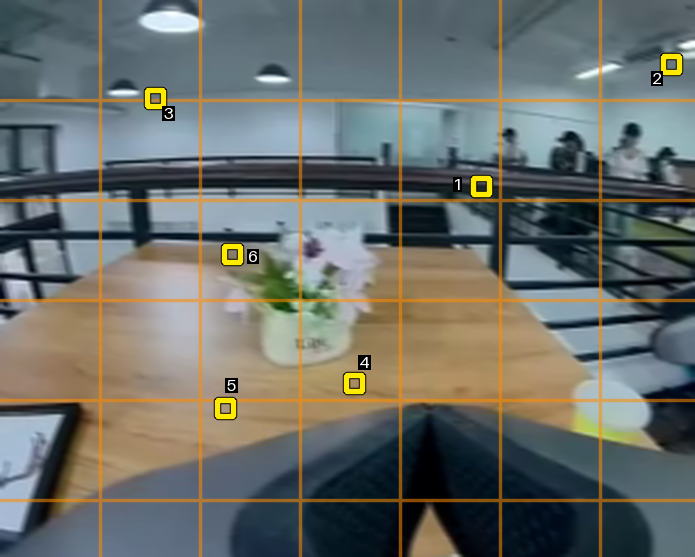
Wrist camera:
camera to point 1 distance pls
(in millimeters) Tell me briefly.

Roughly 1027 millimetres.

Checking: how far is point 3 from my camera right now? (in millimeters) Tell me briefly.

About 5526 millimetres from the camera.

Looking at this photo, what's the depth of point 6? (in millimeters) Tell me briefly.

Close to 941 millimetres.

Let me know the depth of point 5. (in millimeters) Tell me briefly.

About 398 millimetres.

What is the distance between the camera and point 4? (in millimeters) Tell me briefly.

441 millimetres from the camera.

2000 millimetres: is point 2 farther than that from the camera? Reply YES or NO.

YES

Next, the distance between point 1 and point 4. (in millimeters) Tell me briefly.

The distance is about 845 millimetres.

